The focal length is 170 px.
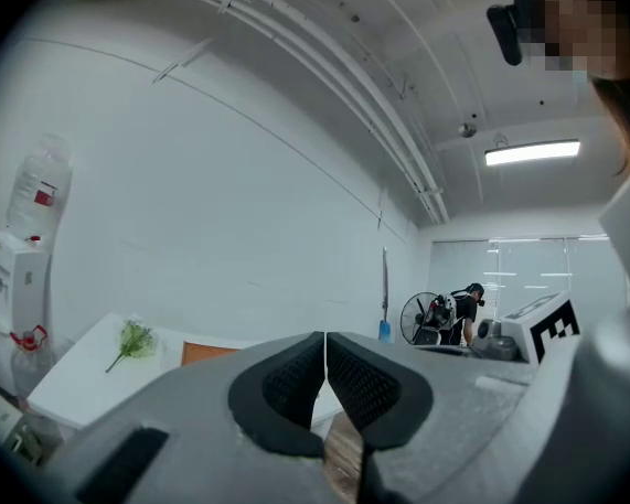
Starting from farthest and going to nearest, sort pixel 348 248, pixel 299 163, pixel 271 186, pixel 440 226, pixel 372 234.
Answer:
pixel 440 226 > pixel 372 234 > pixel 348 248 > pixel 299 163 > pixel 271 186

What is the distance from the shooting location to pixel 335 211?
1.52 metres

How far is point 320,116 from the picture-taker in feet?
4.68

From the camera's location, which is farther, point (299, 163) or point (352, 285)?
point (352, 285)

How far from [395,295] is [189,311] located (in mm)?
2385

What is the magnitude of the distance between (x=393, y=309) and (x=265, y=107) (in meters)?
2.76

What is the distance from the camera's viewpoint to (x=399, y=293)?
2315mm

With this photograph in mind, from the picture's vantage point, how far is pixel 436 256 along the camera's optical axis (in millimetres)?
2427

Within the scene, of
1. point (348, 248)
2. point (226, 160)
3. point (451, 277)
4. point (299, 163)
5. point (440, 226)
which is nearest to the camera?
point (226, 160)

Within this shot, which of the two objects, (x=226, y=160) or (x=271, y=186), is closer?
(x=226, y=160)

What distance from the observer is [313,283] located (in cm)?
135.7

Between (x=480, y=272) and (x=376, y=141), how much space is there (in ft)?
8.24

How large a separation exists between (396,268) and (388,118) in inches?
74.02

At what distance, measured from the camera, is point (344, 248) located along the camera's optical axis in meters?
1.58

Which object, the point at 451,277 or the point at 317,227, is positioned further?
the point at 451,277

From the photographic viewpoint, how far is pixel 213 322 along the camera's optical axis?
89.5 centimetres

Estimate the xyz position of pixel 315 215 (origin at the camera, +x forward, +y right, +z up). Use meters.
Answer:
(1.377, -0.001, 0.306)

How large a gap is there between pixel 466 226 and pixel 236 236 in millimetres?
3271

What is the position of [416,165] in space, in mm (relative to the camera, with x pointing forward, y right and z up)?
(1727, 1249, 1081)

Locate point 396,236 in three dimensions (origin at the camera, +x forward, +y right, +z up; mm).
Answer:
(2251, 1184, 227)

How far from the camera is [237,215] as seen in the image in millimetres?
1007

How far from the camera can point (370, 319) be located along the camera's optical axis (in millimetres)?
1838

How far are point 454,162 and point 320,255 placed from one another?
2.98 meters
